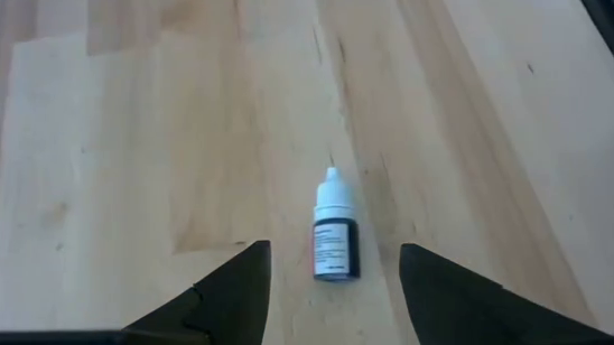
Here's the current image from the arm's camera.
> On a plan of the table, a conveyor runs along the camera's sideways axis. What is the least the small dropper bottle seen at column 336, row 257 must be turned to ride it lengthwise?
90 degrees
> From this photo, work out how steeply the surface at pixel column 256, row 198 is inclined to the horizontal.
0 degrees
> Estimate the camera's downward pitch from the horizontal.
67 degrees
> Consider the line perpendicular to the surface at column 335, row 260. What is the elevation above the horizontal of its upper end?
78 degrees
